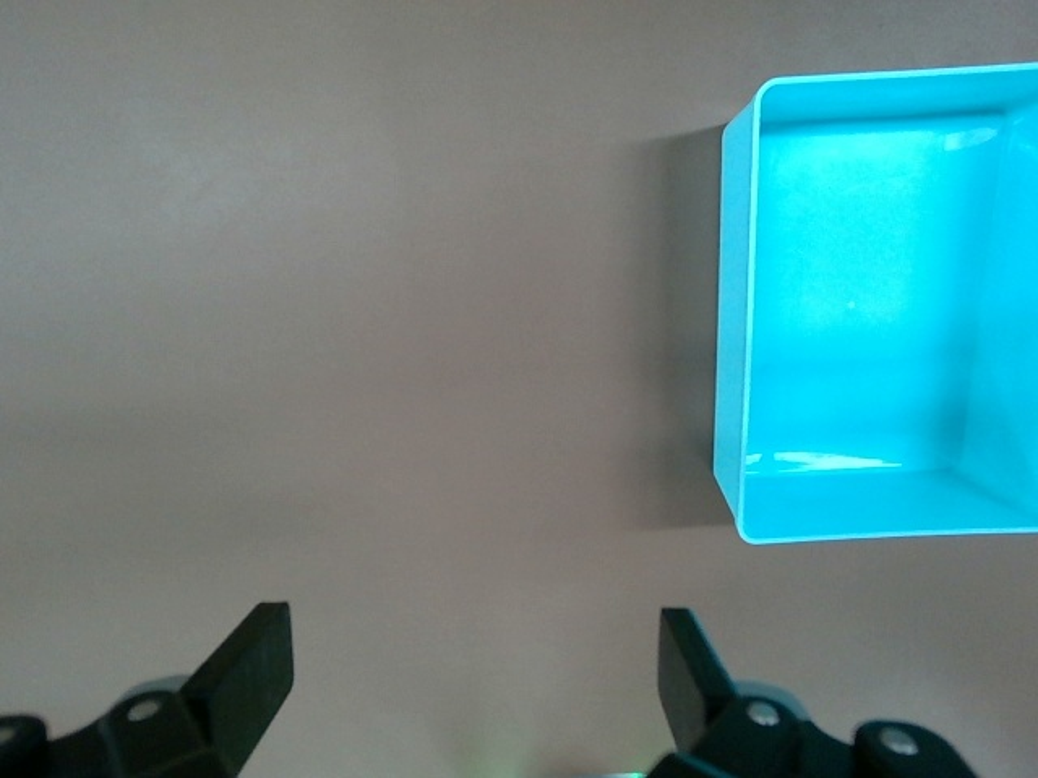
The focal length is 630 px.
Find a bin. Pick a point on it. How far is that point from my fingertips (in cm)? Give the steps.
Where the fingertips would meet: pixel (481, 619), depth ≈ 16.4 cm
Bin: pixel (735, 324), depth ≈ 41.4 cm
Forward = object depth − fingertip depth = 41.4 − 16.4 = 25.0 cm
Right of the fingertips ≈ 15.1 cm
Down from the fingertips ≈ -10.4 cm
Distance = √(forward² + right² + down²) = √(25.0² + 15.1² + (-10.4)²) = 31.0 cm
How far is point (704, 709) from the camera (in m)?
0.113
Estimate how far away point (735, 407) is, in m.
0.418
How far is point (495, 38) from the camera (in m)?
0.415
